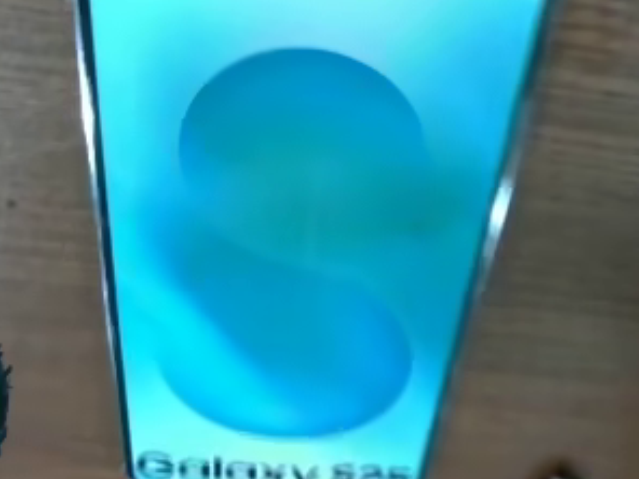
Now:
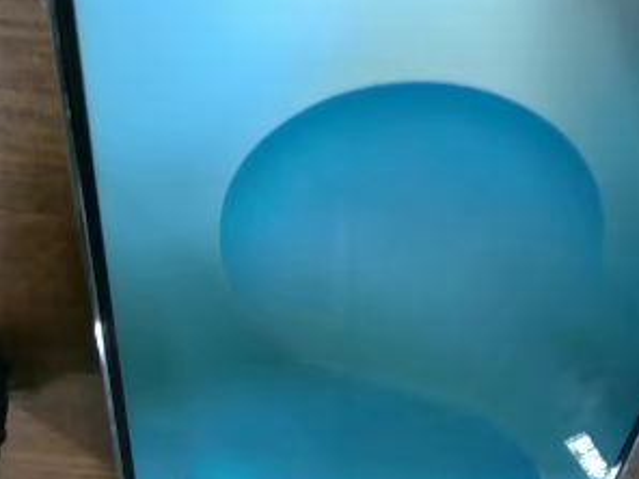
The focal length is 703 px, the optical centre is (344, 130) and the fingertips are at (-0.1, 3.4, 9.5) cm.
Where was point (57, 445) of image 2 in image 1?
[62, 323]
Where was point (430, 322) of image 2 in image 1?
[320, 211]
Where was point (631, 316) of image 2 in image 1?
[453, 206]
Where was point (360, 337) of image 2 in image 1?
[274, 222]
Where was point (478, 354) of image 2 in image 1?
[354, 236]
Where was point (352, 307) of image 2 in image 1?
[268, 195]
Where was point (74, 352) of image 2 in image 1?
[79, 244]
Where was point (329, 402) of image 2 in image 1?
[255, 272]
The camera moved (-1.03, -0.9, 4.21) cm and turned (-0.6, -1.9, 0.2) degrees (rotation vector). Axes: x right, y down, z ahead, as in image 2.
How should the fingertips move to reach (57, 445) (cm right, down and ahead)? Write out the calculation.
In image 1: (62, 323)
Lens distortion: small
With the camera's turn undone = (62, 323) rotated by (0.6, 1.9, -0.2) degrees = (90, 314)
Parallax in y = 314 − 445 = -131 px
Pixels from centre = 314 − 130 = 184 px
Depth = (focal length × move down − pixels from centre × move ahead) / parallax = (703 × (-0.9) − 184 × 4.21) / (-131) = (-632.7 − 774.64) / (-131) = -1407.34 / (-131) = 10.7 cm
Right of the camera = (x − centre x) × depth / focal length = (57 − 344) × 10.7 / 703 = -4.4 cm
Down from the camera = (y − centre y) × depth / focal length = (445 − 130) × 10.7 / 703 = 4.8 cm
From the fingertips = (right, down, depth) − fingertips = (-4.4, 4.8, 10.7) − (-0.1, 3.4, 9.5) = (-4.3, 1.4, 1.2) cm
Between the fingers? no
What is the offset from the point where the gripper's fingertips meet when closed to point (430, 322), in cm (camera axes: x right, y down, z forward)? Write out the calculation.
In image 1: (320, 211)
Lens distortion: small
With the camera's turn undone = (320, 211) rotated by (0.6, 1.9, -0.2) degrees = (344, 204)
Parallax in y = 204 − 322 = -118 px
Pixels from centre = 204 − 130 = 74 px
Depth = (focal length × move down − pixels from centre × move ahead) / parallax = (703 × (-0.9) − 74 × 4.21) / (-118) = (-632.7 − 311.54) / (-118) = -944.24 / (-118) = 8.0 cm
Right of the camera = (x − centre x) × depth / focal length = (430 − 344) × 8.0 / 703 = 1.0 cm
Down from the camera = (y − centre y) × depth / focal length = (322 − 130) × 8.0 / 703 = 2.2 cm
From the fingertips = (right, down, depth) − fingertips = (1.0, 2.2, 8.0) − (-0.1, 3.4, 9.5) = (1.1, -1.2, -1.5) cm
Between the fingers? maybe
